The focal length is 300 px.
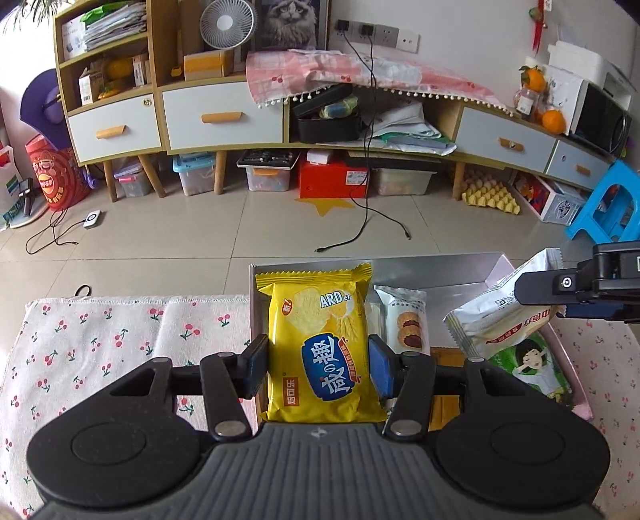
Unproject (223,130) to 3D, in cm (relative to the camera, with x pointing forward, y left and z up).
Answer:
(77.7, 27.8, 41.7)

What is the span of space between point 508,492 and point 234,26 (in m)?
1.013

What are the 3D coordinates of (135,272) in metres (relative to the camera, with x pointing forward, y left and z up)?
(0.711, 0.501, -0.002)

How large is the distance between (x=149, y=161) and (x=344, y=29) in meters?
0.802

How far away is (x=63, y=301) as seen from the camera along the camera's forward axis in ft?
0.757

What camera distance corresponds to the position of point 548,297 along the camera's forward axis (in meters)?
0.113

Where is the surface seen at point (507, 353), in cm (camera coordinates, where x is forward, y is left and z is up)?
(19.4, -14.9, -6.4)

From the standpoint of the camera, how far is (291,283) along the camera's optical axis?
155mm

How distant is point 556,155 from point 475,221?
0.492 m

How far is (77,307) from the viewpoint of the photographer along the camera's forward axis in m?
0.229

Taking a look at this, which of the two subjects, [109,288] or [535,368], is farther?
[109,288]

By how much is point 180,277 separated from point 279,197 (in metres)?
0.428

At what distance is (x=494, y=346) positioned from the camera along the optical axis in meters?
0.160

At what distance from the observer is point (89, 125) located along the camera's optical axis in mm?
670

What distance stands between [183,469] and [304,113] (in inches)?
33.78

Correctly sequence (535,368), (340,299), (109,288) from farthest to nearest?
(109,288) > (535,368) > (340,299)

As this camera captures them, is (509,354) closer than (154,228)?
Yes

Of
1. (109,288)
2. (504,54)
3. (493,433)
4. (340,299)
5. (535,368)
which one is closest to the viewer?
(493,433)

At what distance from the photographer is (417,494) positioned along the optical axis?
40 mm

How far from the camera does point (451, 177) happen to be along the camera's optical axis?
1.034m

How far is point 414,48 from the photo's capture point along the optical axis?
2.720 ft

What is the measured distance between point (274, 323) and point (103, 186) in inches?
49.84

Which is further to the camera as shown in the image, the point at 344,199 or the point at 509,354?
the point at 344,199
